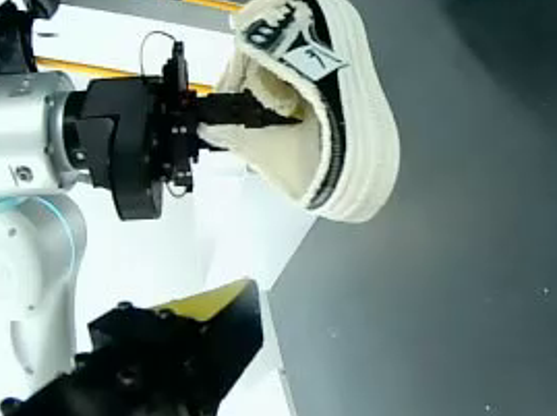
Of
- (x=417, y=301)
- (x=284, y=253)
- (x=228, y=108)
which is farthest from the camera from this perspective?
(x=284, y=253)

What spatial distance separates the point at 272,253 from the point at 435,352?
385 millimetres

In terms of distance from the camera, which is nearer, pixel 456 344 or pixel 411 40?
pixel 456 344

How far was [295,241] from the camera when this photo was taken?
2.407 feet

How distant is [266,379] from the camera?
5.200ft

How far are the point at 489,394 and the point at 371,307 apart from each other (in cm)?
20.6

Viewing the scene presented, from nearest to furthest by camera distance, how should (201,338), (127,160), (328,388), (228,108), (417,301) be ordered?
(201,338)
(127,160)
(228,108)
(417,301)
(328,388)

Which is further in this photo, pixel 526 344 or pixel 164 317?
pixel 526 344

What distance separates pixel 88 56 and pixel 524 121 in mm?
2210

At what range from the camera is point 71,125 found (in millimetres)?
304

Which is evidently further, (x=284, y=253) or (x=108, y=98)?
(x=284, y=253)

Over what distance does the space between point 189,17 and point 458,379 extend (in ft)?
7.674

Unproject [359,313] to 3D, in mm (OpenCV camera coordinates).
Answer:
(100, 141, 560)

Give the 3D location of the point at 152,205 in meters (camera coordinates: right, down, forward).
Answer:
(-0.090, 0.001, 0.299)

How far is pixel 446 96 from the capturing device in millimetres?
404

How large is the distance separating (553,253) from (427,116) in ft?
0.685

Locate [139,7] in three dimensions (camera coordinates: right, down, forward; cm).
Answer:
(-85.3, -105.0, 219.0)

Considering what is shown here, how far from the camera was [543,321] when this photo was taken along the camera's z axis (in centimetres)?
29.1

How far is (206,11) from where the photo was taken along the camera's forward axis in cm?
228.7

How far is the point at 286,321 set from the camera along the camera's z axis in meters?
0.802

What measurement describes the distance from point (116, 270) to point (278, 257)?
1.126 meters

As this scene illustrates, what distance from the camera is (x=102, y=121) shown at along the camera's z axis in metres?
0.291

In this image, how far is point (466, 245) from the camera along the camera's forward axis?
37.4cm
